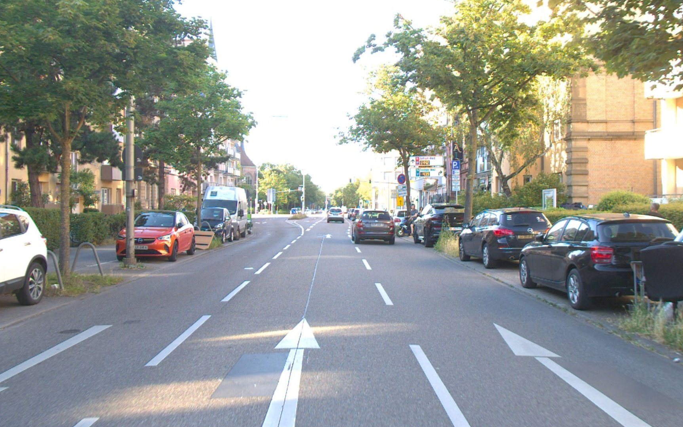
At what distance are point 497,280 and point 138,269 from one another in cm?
921

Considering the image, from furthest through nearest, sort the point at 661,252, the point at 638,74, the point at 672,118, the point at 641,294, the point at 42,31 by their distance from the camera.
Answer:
the point at 672,118 → the point at 42,31 → the point at 641,294 → the point at 661,252 → the point at 638,74

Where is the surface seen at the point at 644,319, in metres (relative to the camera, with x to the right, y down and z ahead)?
(3.90, 1.30, 8.26)

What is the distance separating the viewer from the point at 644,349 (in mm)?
7435

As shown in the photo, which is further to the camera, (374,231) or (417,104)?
(417,104)

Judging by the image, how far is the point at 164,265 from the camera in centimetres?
1816

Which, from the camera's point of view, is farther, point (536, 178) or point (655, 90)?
point (536, 178)

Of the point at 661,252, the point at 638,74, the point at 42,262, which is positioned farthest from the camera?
the point at 42,262

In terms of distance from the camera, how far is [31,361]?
6841 millimetres

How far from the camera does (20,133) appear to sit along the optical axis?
2817 centimetres

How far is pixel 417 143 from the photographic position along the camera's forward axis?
1424 inches

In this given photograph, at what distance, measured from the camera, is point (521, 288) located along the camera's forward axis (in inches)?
501

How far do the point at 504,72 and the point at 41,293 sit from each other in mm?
16663

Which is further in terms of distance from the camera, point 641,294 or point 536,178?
point 536,178

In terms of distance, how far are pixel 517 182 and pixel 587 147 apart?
19.4 feet

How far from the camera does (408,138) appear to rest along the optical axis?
34.9 meters

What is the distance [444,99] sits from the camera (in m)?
25.6

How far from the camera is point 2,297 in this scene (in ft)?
32.0

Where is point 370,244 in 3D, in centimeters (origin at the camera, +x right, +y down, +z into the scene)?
(125, 126, 2715)

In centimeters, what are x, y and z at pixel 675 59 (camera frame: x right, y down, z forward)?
(370, -162, 707)

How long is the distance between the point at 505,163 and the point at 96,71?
111 feet

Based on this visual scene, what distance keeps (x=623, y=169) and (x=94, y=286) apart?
30.5 metres

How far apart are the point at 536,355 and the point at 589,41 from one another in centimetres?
400
